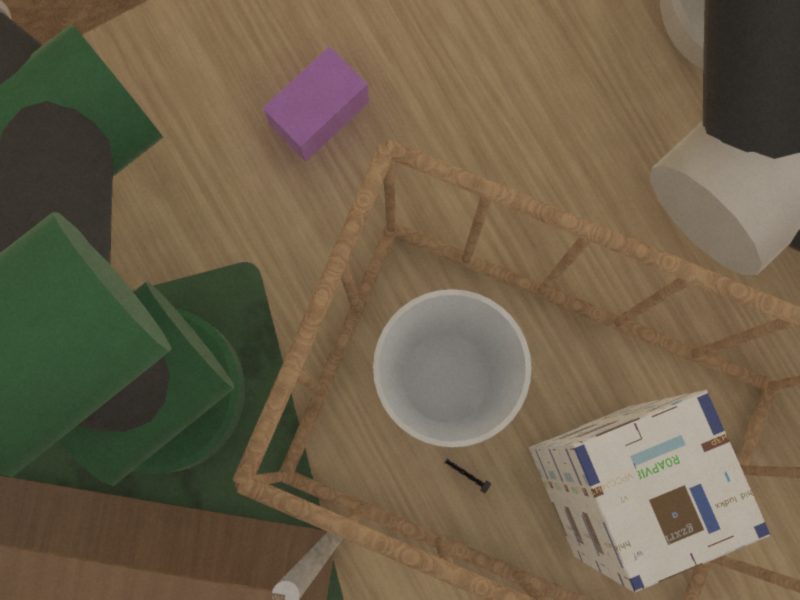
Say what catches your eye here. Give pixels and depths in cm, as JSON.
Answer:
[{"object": "box", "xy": [650, 490], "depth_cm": 51.9}, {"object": "bolt", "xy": [471, 477], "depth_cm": 69.6}]

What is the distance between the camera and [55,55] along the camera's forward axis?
0.588 metres

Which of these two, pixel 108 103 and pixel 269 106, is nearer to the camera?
pixel 108 103

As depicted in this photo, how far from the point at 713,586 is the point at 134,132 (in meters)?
0.433

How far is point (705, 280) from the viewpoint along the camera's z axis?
1.690ft

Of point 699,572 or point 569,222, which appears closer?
point 569,222

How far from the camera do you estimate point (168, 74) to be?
73.9 centimetres

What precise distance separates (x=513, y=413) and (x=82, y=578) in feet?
0.931

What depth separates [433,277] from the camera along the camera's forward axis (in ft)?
2.365

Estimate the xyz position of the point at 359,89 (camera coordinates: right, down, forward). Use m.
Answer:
(-0.025, -0.129, 0.700)

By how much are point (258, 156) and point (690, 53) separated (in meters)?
0.284

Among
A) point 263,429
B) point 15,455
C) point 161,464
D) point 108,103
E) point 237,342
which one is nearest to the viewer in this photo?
point 15,455

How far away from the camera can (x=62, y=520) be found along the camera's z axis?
693 mm

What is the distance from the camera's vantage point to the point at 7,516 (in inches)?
27.31

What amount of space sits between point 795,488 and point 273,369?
13.04 inches

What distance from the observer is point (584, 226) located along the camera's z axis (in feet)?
1.700

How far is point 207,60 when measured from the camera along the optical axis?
0.740 m

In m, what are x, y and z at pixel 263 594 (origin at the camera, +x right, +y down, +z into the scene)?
(-0.046, 0.100, 0.387)
